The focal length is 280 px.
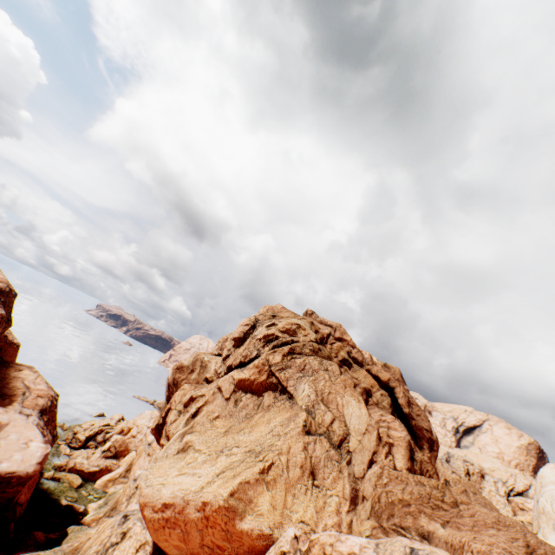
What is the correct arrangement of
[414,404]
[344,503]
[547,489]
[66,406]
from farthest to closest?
[66,406], [414,404], [547,489], [344,503]

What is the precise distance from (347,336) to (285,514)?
22.2 meters

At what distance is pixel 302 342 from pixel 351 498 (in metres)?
15.4

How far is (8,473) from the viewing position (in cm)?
2348

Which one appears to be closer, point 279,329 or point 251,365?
point 251,365

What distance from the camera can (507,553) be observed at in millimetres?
16828

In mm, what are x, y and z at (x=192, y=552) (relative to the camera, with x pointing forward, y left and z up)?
(20484, 6241, -20324)

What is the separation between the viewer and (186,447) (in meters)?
25.0

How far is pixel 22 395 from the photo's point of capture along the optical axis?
30.0m

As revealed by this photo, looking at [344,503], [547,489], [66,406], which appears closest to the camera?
[344,503]

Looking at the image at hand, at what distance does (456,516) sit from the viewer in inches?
824

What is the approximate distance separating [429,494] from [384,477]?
148 inches

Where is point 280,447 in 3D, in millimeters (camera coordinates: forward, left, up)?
(24141, -264, -14748)

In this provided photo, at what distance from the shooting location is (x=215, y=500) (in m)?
20.3

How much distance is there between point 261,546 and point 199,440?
30.2 ft

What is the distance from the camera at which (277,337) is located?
33.4m

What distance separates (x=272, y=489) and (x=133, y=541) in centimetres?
1172

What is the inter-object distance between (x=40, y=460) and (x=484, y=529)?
36667mm

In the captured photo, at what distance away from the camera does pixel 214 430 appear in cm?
2653

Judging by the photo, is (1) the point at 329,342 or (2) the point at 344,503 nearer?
(2) the point at 344,503

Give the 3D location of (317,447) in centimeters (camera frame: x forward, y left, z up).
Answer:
(2508, -364, -1540)

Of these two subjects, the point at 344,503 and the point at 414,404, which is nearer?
the point at 344,503

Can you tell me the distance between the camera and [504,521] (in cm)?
1998
